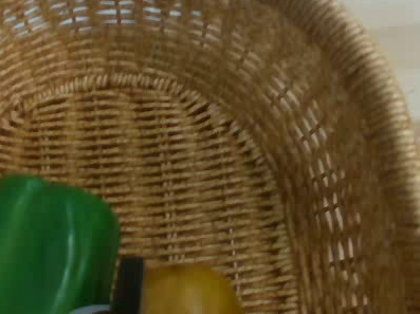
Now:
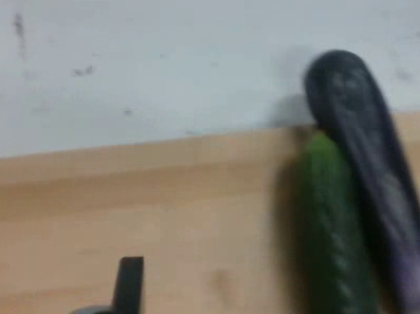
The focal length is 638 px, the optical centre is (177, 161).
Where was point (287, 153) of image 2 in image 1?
out of view
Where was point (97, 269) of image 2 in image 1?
out of view
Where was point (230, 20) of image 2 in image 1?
out of view
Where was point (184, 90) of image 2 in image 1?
out of view
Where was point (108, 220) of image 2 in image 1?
out of view
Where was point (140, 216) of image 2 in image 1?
out of view
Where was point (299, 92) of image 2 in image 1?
out of view
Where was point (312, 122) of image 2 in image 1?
out of view
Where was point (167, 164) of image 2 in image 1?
out of view
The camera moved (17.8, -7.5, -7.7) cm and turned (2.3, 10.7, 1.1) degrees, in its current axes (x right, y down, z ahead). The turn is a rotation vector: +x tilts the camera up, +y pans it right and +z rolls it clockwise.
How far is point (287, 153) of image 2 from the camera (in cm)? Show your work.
Same point in image 1: out of view, so can't triangulate
Depth ≈ 42.5 cm
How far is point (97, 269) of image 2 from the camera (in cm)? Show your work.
Same point in image 1: out of view, so can't triangulate
Depth ≈ 39.5 cm
